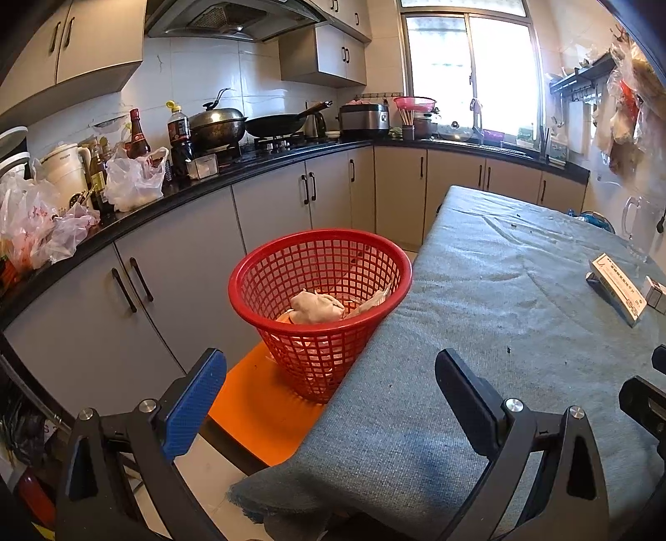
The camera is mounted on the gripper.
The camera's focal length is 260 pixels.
[request] For this photo, is the spot at (481, 401) or the orange seat @ (257, 404) closer to the camera?
A. the orange seat @ (257, 404)
B. the spot at (481, 401)
[reply] B
[request] Give me the depth of the red basket @ (320, 266).
A. 91.3 cm
B. 38.9 cm
C. 59.6 cm
[reply] B
[request] Which of the two, the spot at (299, 202) or the spot at (365, 209), is further from the camera?
A. the spot at (299, 202)
B. the spot at (365, 209)
[reply] B
[request] How far back from the lens is the spot at (274, 273)?
A. 36.1 cm
B. 8.0 cm
C. 17.0 cm
[reply] A
[request] Where along the depth axis is the spot at (297, 385), counting from the camera?
A. 52.1 cm
B. 31.6 cm
[reply] B
[request] From the camera's point of view, is the spot at (448, 216) or the spot at (138, 128) farther away?
A. the spot at (138, 128)
B. the spot at (448, 216)
[reply] A
